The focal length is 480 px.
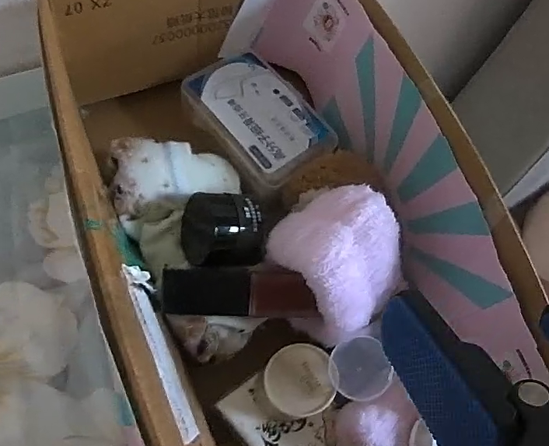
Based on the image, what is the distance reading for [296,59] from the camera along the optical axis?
0.266 meters

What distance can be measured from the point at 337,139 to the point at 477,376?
192mm

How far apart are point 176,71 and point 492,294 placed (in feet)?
0.677

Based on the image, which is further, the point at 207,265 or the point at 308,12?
the point at 308,12

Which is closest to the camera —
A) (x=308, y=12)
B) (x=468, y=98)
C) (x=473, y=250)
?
(x=473, y=250)

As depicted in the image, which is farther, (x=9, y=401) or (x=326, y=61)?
(x=326, y=61)

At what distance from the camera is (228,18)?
25.6 cm

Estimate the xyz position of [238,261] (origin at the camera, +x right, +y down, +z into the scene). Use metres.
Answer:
(-0.015, 0.016, 0.201)

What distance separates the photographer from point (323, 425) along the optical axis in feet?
0.632

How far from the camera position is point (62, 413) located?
163 millimetres

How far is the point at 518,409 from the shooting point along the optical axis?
0.075 meters

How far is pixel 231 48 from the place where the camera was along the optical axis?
0.273 meters

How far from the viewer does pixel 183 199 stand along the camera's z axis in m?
0.208

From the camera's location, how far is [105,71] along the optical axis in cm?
24.0

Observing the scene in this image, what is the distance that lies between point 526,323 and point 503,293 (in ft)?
0.054

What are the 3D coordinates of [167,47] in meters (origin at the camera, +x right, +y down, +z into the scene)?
(-0.058, -0.098, 0.250)

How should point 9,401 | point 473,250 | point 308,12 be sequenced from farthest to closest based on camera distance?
1. point 308,12
2. point 473,250
3. point 9,401

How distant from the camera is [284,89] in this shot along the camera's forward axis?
0.259 m

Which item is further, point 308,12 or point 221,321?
point 308,12

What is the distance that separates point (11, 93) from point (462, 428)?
0.822ft

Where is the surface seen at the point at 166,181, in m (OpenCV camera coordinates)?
(-0.047, -0.018, 0.207)

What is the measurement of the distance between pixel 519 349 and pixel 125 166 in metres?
0.191

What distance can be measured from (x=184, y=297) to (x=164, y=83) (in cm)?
14.0
